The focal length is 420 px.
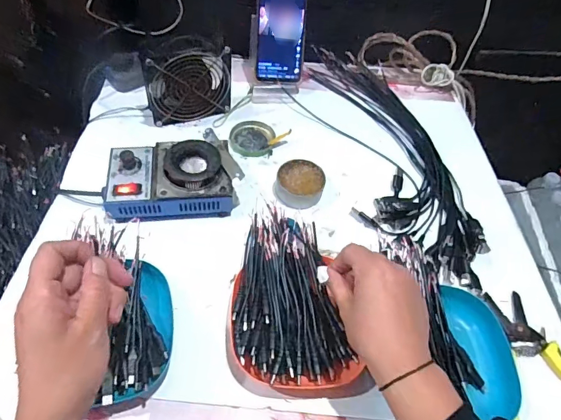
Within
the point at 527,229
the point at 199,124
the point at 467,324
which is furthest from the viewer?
the point at 527,229

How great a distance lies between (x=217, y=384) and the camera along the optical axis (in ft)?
1.343

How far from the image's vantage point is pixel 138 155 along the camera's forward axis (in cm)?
51.4

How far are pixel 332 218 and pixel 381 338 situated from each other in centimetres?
22.6

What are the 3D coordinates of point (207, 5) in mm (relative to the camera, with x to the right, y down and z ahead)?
(-115, -323, 639)

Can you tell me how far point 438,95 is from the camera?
706mm

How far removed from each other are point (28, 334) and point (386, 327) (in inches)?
10.13

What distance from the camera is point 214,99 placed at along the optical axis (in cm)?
60.5

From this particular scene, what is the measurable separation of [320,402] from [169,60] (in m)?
0.443

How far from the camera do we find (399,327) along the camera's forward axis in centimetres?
33.7

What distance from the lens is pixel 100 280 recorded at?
0.304 m

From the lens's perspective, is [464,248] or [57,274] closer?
[57,274]

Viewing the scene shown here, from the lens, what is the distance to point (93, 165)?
0.553 m

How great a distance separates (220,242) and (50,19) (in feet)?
1.510

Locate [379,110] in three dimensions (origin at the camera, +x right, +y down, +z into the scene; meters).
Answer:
(0.159, -0.161, 0.670)

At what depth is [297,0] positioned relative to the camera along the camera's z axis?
0.620 meters

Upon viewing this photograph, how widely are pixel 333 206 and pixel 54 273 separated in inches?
13.85

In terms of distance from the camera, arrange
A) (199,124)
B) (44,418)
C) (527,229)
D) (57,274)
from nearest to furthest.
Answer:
(44,418) < (57,274) < (199,124) < (527,229)

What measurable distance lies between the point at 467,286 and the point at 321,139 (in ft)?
0.910

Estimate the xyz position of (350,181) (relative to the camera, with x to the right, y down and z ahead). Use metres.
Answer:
(0.097, -0.039, 0.579)

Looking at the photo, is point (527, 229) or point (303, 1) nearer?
point (303, 1)

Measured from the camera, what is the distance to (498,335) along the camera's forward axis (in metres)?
0.440

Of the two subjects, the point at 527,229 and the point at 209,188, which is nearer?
the point at 209,188
